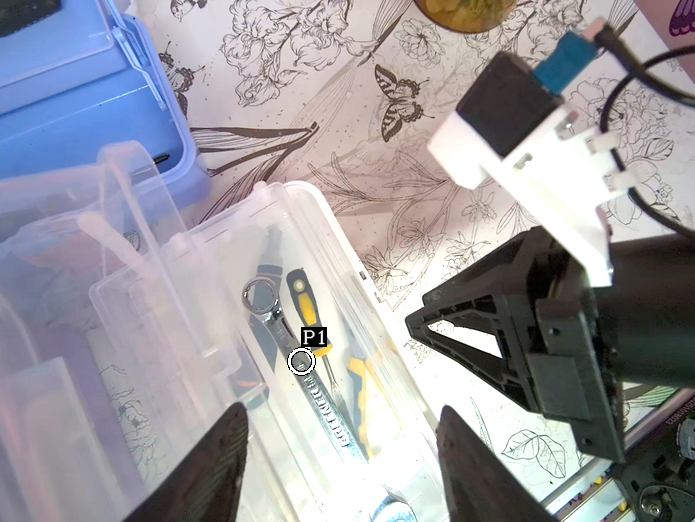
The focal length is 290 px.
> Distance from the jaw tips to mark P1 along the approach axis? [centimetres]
12.8 cm
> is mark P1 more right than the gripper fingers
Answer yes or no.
no
